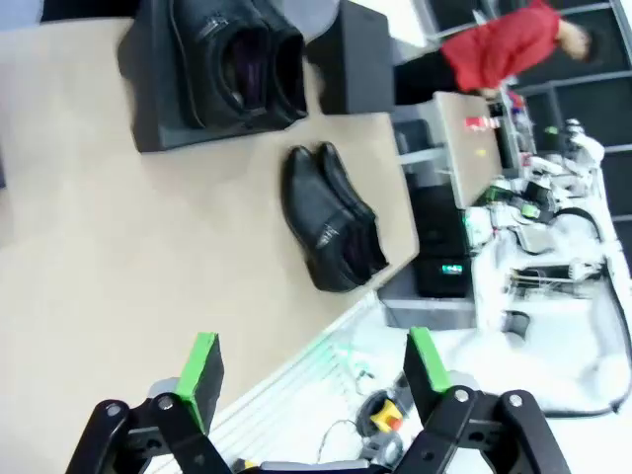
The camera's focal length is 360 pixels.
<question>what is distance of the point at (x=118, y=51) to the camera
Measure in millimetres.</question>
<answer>386</answer>
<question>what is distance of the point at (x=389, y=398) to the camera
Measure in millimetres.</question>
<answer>1009</answer>
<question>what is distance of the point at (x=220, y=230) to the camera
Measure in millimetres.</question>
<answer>510</answer>
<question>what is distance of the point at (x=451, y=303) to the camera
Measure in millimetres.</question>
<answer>2009</answer>
